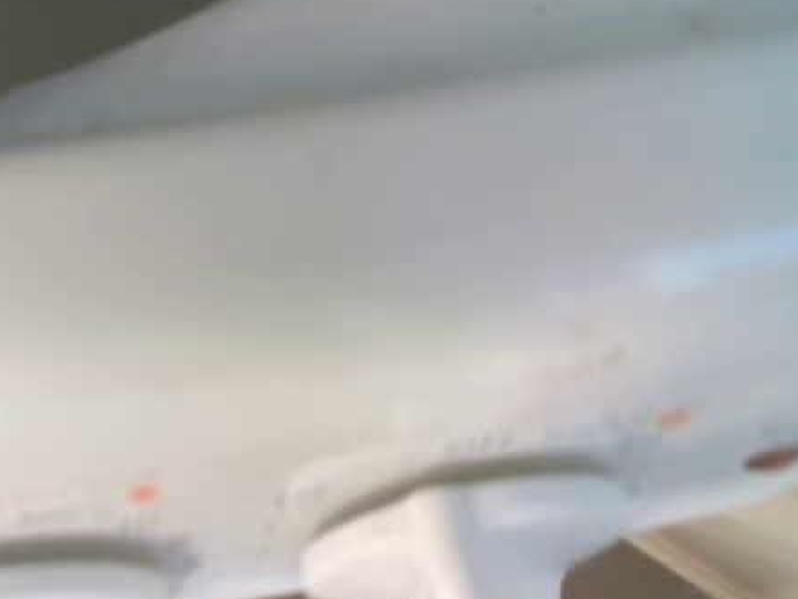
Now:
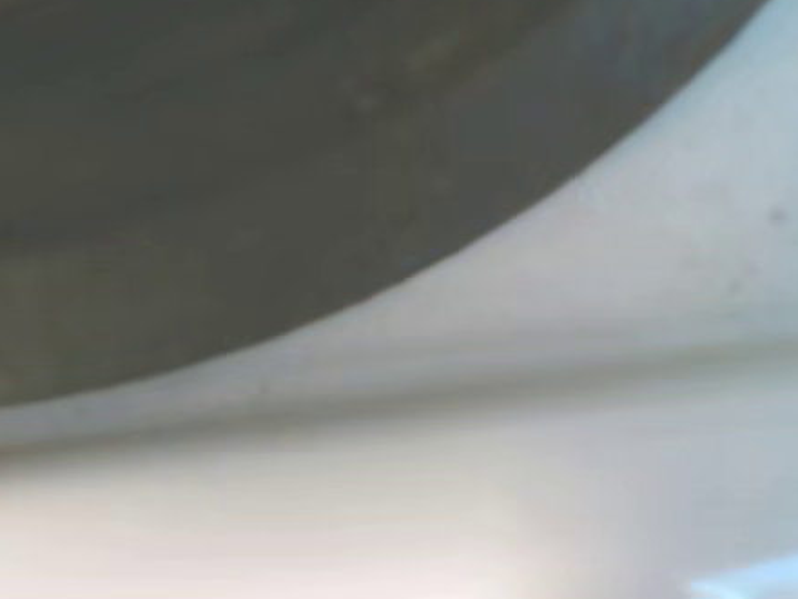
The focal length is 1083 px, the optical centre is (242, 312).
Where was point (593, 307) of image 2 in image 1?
[409, 33]
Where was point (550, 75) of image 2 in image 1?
out of view
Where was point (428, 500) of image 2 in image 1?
[245, 200]
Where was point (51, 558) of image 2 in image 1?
out of view
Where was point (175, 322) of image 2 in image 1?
[0, 37]
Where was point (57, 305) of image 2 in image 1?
out of view
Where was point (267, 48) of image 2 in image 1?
out of view
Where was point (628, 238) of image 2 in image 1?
out of view
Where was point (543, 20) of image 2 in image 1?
out of view
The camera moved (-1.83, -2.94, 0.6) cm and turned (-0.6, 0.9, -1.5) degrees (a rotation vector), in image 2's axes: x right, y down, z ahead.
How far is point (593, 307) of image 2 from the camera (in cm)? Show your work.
Match in image 1: (409, 33)
Lens distortion: small
With the camera's turn undone = (409, 33) rotated by (0.6, -0.9, 1.5) degrees = (399, 26)
Parallax in y = 26 - 307 = -281 px
Pixels from centre = 26 - 312 = -286 px
Depth = (focal length · move down - pixels from centre · move ahead) / parallax = (1083 · (-2.94) - (-286) · 0.6) / (-281) = (-3184.02 - (-171.6)) / (-281) = -3012.42 / (-281) = 10.7 cm
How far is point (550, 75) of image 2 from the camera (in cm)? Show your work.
Match in image 1: out of view, so can't triangulate
Depth by eye ≈ 10.2 cm
